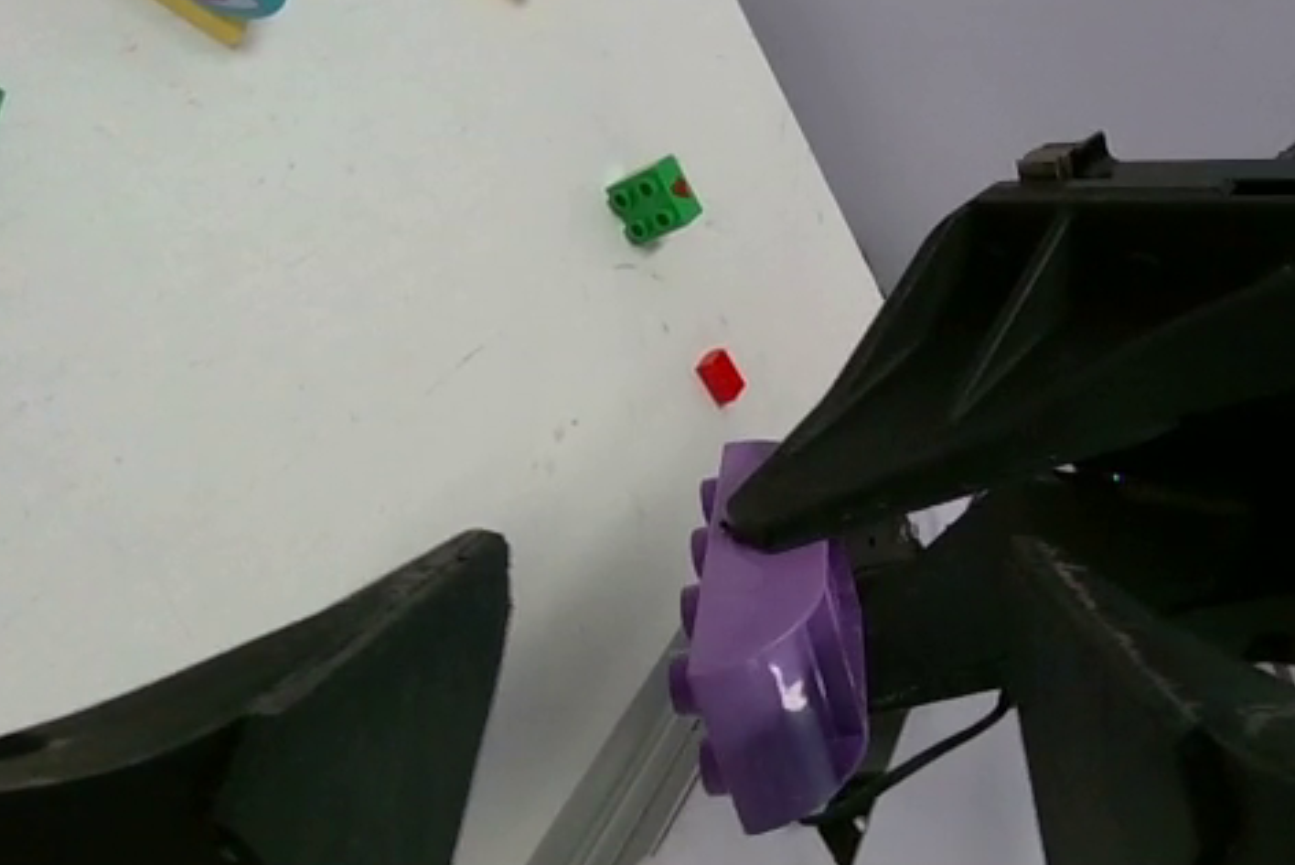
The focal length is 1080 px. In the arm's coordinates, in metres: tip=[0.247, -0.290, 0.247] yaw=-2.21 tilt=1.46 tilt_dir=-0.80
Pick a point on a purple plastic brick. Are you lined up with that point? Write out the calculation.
Purple plastic brick: at (772, 671)
Going straight down, the gripper lands at: (1, 745)
Gap right in the image ≈ 0.005 m
Gap up in the image ≈ -0.015 m (as if seen from straight overhead; perspective puts the point's pixel above the landing spot)
Image right, in the arm's axes = (cos(yaw), sin(yaw)) = (cos(-2.21), sin(-2.21)) = (-0.597, -0.803)
Image up, in the arm's axes = (-sin(yaw), cos(yaw)) = (0.803, -0.597)
Move = gap right × image right + gap up × image up = 0.005 × (-0.597, -0.803) + (-0.015) × (0.803, -0.597) = (-0.015, 0.005) m
Target = tip + move = (0.247, -0.290) + (-0.015, 0.005) = (0.232, -0.285) m
Length of the move = √((-0.015)² + 0.005²) = 0.016 m
Lined up (within 0.02 m)? 0.016 < 0.02, so yes
